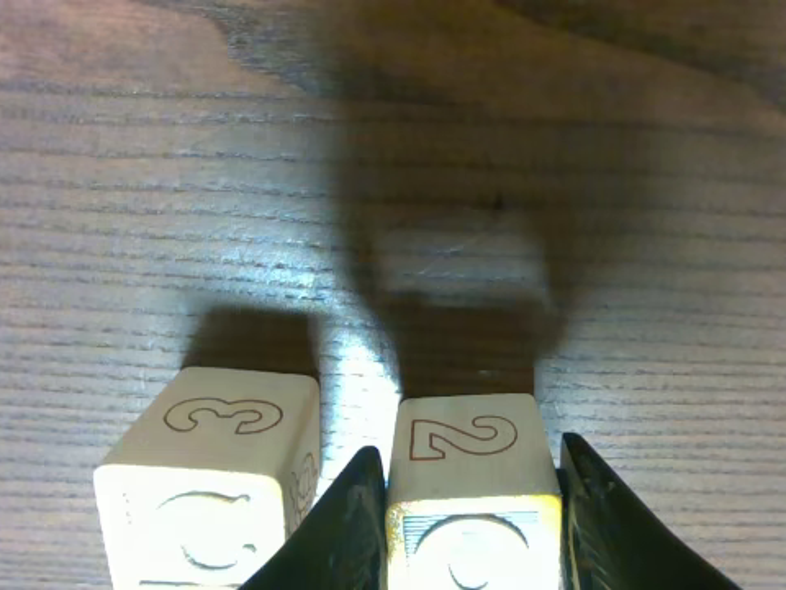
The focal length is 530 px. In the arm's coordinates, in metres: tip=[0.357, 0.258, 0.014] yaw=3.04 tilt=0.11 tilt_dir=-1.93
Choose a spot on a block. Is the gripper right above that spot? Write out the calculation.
Block: at (207, 476)
Going straight down, the gripper lands at: (456, 487)
Error right in the image ≈ -0.040 m
Error up in the image ≈ 0.009 m
Image right, in the arm's axes = (cos(yaw), sin(yaw)) = (cos(3.04), sin(3.04)) = (-0.995, 0.101)
Image up, in the arm's axes = (-sin(yaw), cos(yaw)) = (-0.101, -0.995)
Move = error right × image right + error up × image up = -0.040 × (-0.995, 0.101) + 0.009 × (-0.101, -0.995) = (0.039, -0.013) m
Goal = tip + move = (0.357, 0.258) + (0.039, -0.013) = (0.396, 0.245) m
Length of the move = √(0.039² + (-0.013)²) = 0.041 m
Lined up (within 0.02 m)? 0.041 ≥ 0.02, so no
